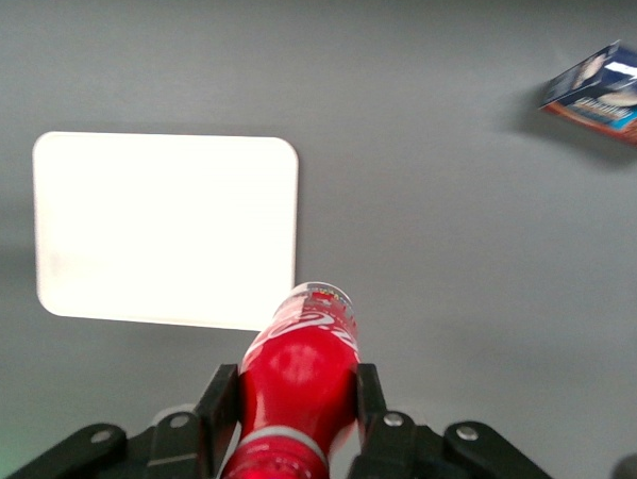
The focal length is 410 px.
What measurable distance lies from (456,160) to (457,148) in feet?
0.05

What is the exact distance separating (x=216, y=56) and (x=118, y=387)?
0.50 meters

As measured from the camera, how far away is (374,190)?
55.7 cm

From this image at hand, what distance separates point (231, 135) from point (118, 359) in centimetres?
37.3

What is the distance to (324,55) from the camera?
0.54 m

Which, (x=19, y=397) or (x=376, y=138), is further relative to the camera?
(x=19, y=397)

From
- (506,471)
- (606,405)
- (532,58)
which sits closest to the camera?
(506,471)

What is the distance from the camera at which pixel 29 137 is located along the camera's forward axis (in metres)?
0.59

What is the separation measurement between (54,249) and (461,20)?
648 millimetres

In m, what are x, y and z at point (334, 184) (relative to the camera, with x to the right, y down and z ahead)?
(0.021, -0.075, 0.560)

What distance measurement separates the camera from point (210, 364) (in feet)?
1.97

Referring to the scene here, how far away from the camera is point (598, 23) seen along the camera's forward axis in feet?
1.69

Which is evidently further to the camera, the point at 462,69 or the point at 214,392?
the point at 462,69

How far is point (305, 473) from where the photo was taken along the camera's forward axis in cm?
10.7

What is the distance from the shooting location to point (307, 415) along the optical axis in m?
0.13

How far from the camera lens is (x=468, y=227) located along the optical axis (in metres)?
0.55

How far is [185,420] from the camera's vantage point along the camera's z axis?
0.359ft

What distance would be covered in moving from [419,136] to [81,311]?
0.55 meters

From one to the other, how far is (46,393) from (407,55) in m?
0.72

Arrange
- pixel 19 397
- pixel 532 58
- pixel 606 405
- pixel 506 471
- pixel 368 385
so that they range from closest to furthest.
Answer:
1. pixel 506 471
2. pixel 368 385
3. pixel 532 58
4. pixel 606 405
5. pixel 19 397

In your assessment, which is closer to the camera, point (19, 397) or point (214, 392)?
point (214, 392)

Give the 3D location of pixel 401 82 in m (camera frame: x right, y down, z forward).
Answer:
(0.109, -0.207, 0.540)

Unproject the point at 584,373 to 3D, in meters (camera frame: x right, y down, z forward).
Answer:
(0.367, 0.185, 0.560)
